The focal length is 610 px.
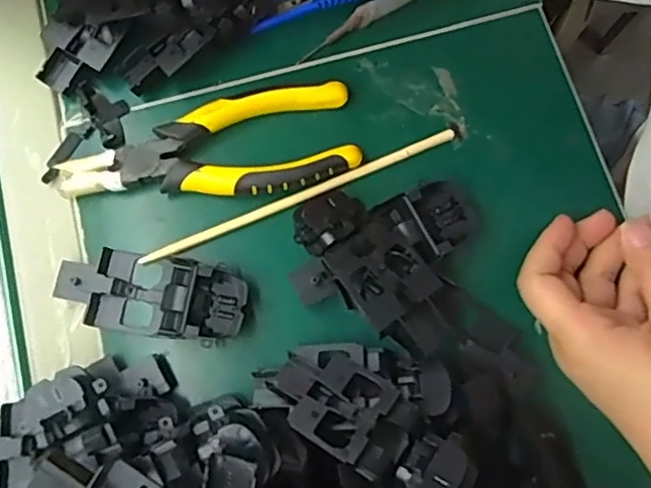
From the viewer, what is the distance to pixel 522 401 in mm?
320

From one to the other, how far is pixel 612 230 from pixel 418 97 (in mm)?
128

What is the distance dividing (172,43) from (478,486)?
28.3cm

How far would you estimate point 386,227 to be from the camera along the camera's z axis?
13.06 inches

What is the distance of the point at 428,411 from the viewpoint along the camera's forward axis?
0.990 feet

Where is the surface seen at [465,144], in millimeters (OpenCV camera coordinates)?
(81, -59, 355)

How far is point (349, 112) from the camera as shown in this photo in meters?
0.357

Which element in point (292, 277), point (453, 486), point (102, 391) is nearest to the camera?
point (453, 486)

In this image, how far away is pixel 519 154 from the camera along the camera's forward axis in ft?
1.160

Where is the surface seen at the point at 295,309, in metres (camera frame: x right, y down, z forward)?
(-0.017, 0.035, 0.338)

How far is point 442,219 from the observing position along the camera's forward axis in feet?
1.116

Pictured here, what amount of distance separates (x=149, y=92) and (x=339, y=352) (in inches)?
7.39

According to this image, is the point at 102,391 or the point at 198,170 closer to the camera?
the point at 102,391

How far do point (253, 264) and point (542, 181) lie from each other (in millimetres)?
171

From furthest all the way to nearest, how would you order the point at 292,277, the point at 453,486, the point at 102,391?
the point at 292,277, the point at 102,391, the point at 453,486

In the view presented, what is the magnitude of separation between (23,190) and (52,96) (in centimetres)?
5.9

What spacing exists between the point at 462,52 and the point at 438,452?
8.91 inches

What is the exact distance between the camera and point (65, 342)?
1.074ft

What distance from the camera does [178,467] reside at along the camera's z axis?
0.832 feet

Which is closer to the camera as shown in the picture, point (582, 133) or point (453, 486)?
point (453, 486)

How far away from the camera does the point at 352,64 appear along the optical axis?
0.361m

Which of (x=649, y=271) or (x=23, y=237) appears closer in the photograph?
(x=649, y=271)

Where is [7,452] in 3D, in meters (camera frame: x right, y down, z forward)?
(-0.152, 0.099, 0.292)
